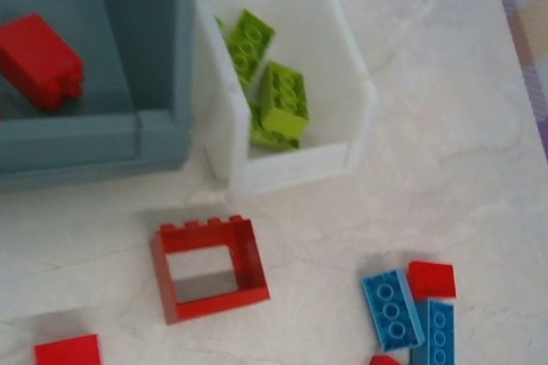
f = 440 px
Q1. Starting at the blue lego seen at (398, 328) in the picture, which horizontal direction leads away from the green lego seen at (284, 101), left or right?
A1. right

Q2. If someone looked at this image through the back of the sheet, on which side of the blue lego seen at (398, 328) would they see the green lego seen at (284, 101), left or right?
A2. right

Q3. To approach the grey-blue bin seen at (128, 25), should a gripper at the image's centre head right or left in the picture?
A3. left

